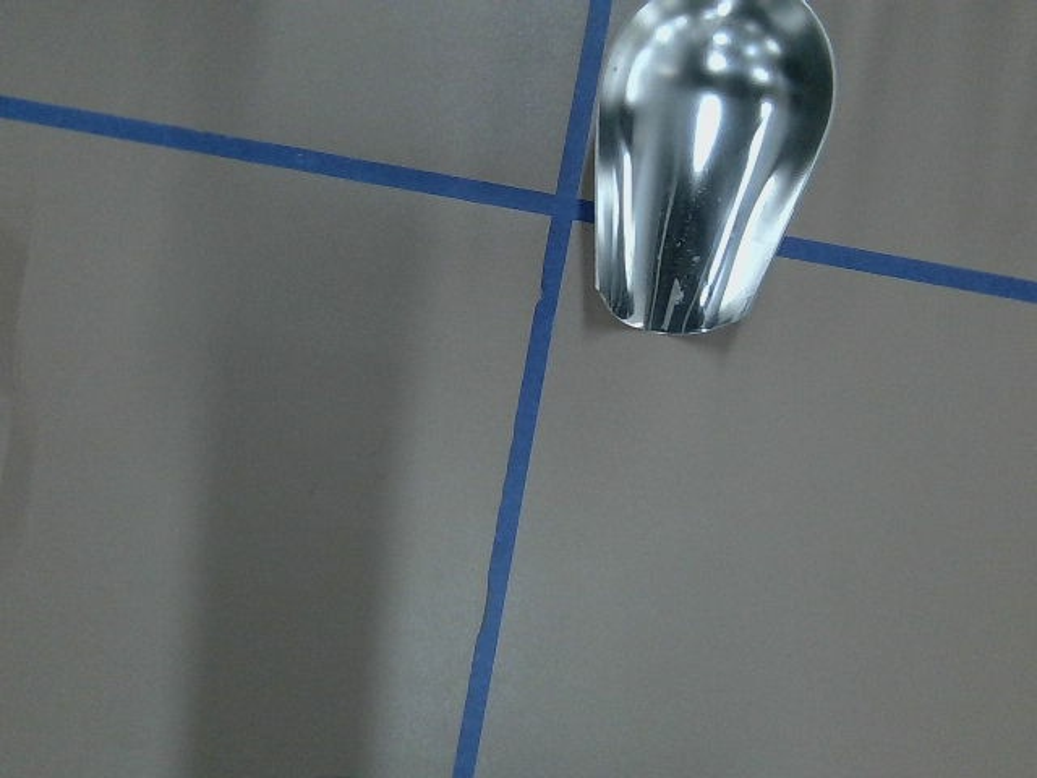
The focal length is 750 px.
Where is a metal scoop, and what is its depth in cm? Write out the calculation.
Location: (715, 154)
Endpoints: (595, 167), (812, 167)
Size in the image = 812 - 595 = 217 px
Real size ≈ 9.0 cm
Depth = focal length * real size / size in the image = 750 * 9.0 / 217 = 31.1 cm
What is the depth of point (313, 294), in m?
0.344
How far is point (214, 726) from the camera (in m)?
0.352
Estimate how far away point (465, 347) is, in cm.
34.7
